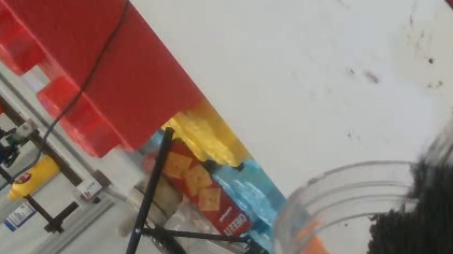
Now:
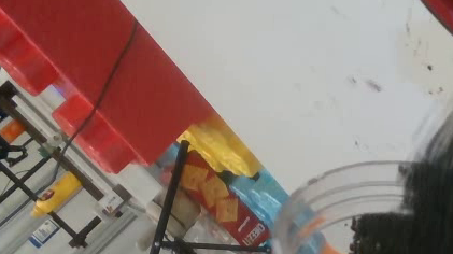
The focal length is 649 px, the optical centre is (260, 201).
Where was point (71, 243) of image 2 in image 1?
[47, 228]
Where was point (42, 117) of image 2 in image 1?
[21, 99]
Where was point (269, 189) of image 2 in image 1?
[253, 180]
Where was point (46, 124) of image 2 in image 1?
[26, 106]
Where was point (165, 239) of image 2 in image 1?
[145, 226]
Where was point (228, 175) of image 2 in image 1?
[212, 165]
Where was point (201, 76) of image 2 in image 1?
[194, 63]
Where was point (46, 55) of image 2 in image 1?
[34, 34]
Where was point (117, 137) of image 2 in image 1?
[103, 121]
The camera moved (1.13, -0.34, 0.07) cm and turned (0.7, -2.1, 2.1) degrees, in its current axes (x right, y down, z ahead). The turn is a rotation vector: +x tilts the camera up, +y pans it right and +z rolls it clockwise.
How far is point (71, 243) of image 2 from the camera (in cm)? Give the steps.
In image 1: (47, 228)
Lens distortion: small
Without the rotation = (47, 228) rotated by (-0.7, 2.1, -2.1) degrees = (74, 243)
Shift in x = 74 - 71 = 3 px, too small to triangulate
Depth ≈ 213.1 cm
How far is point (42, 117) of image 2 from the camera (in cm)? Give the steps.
In image 1: (21, 99)
Lens distortion: small
Without the rotation = (21, 99) rotated by (-0.7, 2.1, -2.1) degrees = (45, 117)
Shift in x = 45 - 42 = 3 px, too small to triangulate
Depth ≈ 206.8 cm
